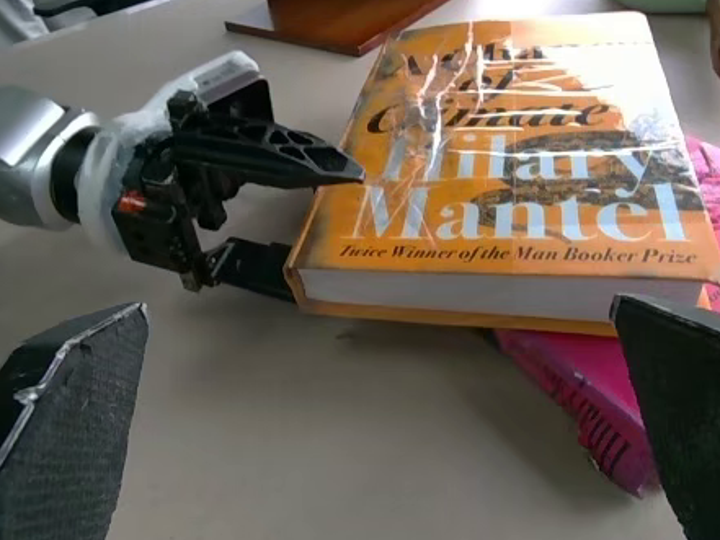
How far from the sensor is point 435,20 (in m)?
0.544

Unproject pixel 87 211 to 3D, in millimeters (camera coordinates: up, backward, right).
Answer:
(25, -269, -117)

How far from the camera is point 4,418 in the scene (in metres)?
0.063

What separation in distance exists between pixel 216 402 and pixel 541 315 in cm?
13.7

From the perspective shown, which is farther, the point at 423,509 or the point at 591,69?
the point at 591,69

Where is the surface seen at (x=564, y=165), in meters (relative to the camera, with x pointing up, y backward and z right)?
(0.044, -0.275, 0.086)

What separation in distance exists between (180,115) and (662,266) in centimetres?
19.4

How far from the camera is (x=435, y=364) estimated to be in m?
0.275

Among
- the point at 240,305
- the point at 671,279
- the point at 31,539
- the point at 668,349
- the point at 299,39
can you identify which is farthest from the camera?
the point at 299,39

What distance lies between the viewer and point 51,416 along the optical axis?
6.8cm

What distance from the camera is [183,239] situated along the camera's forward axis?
26.9cm

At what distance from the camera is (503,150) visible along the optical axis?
0.950 ft

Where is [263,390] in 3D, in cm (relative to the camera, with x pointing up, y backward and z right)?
(-5.1, -27.4, -4.1)

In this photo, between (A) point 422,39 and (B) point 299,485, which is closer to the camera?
(B) point 299,485

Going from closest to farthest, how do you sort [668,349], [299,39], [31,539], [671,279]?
[31,539]
[668,349]
[671,279]
[299,39]

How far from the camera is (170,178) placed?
0.845 feet

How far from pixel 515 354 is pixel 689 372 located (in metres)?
0.182

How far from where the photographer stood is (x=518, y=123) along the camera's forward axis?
0.304 meters

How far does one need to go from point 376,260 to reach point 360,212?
0.030 meters

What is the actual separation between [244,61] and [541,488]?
0.225 metres

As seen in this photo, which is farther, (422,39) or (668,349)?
(422,39)

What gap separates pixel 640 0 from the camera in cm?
50.4

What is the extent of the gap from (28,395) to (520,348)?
21.4 centimetres
